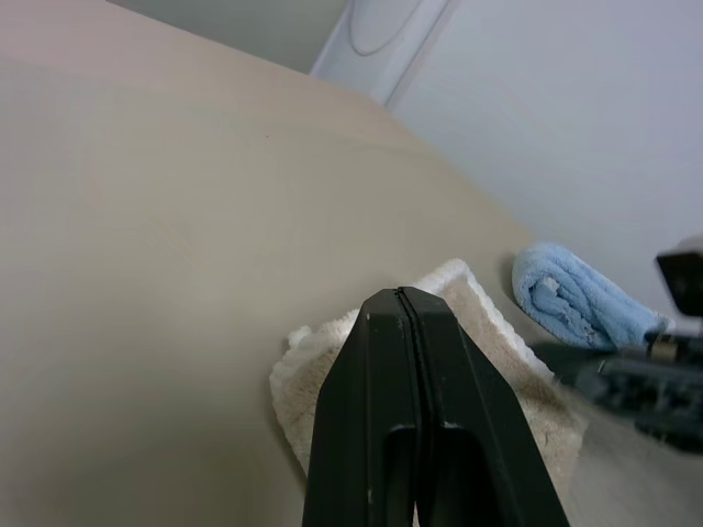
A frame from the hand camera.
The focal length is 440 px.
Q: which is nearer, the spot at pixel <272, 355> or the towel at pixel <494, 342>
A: The spot at pixel <272, 355>
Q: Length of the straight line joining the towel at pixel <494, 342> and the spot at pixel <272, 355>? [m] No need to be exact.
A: Around 0.12 m
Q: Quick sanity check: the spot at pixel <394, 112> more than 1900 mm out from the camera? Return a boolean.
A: False
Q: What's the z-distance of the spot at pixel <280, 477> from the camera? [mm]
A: Around 148 mm
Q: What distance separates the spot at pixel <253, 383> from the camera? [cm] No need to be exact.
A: Around 17 cm
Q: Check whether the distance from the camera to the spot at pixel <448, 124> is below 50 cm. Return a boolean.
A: False
